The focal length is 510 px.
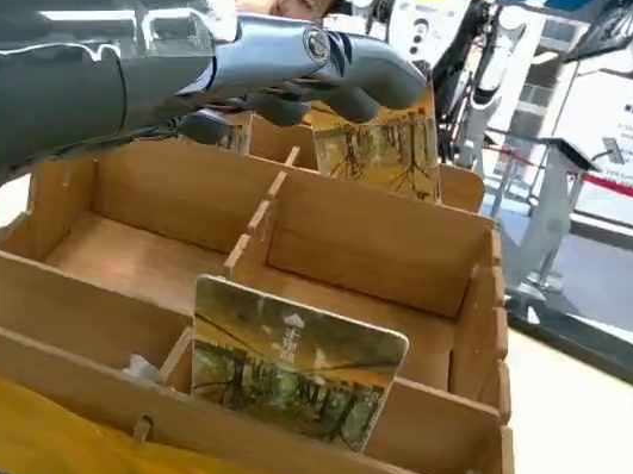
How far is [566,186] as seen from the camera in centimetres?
288.9

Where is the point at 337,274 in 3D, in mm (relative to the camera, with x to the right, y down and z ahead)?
(10, 18, 240)

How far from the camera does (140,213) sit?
249 mm

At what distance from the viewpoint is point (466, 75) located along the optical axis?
1.811 m

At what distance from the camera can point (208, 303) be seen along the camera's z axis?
131mm

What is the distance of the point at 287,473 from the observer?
140 mm

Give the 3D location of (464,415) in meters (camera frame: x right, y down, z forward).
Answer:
(0.044, 0.053, 0.153)

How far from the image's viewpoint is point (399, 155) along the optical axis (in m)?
0.221

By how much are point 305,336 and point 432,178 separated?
0.117m

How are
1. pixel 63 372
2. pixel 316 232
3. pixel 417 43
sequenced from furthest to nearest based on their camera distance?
pixel 417 43 > pixel 316 232 > pixel 63 372

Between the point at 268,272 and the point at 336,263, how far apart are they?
32mm

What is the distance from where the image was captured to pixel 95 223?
0.812ft

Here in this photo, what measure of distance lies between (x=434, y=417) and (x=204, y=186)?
144 millimetres

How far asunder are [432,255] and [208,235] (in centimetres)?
10.5

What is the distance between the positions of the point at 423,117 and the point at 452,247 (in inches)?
2.24

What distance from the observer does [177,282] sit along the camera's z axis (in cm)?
22.2

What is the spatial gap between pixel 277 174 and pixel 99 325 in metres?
0.103

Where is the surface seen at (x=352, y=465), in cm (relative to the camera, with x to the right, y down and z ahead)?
(0.9, 6.1, 13.5)

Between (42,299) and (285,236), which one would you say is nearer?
(42,299)

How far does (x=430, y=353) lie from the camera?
22.1 centimetres

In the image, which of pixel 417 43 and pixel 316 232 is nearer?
pixel 316 232

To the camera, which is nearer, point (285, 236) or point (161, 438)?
point (161, 438)

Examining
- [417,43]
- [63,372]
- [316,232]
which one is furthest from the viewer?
[417,43]
